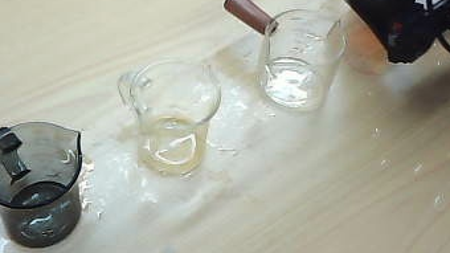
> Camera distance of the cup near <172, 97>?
466 millimeters
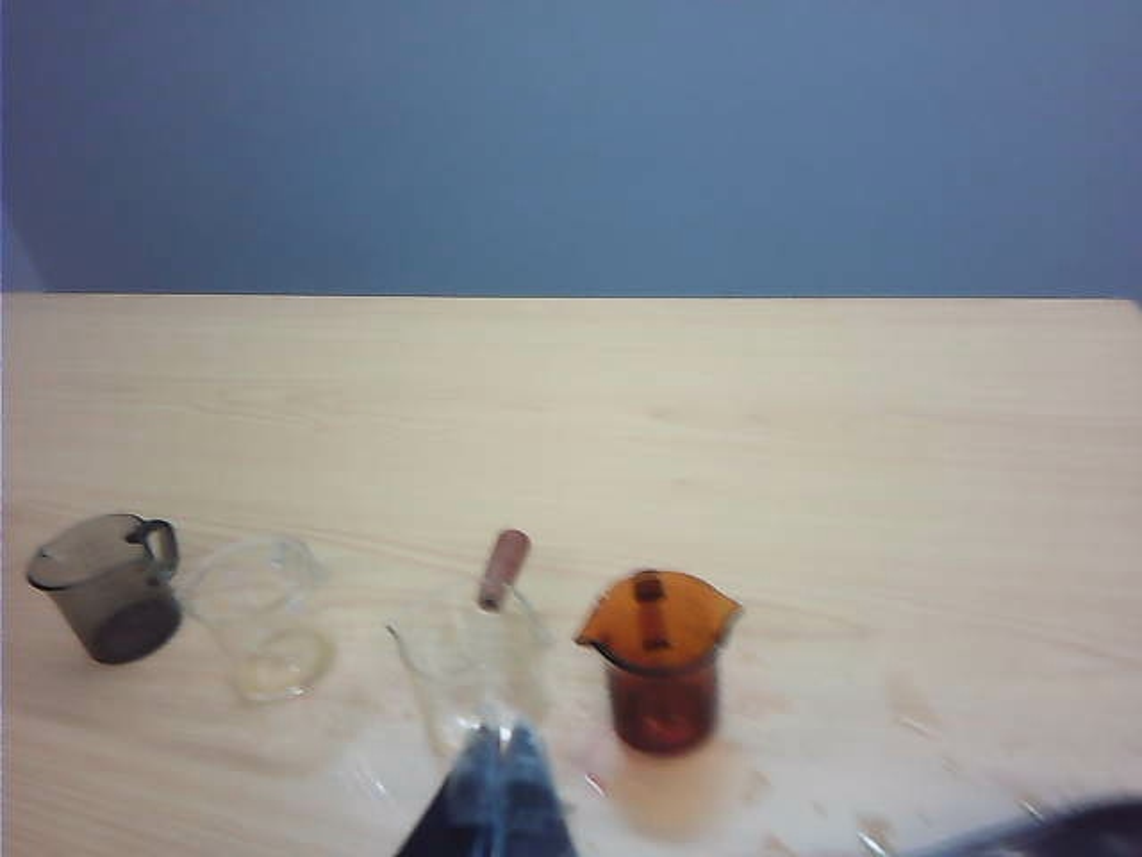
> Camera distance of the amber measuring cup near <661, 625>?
367 millimeters
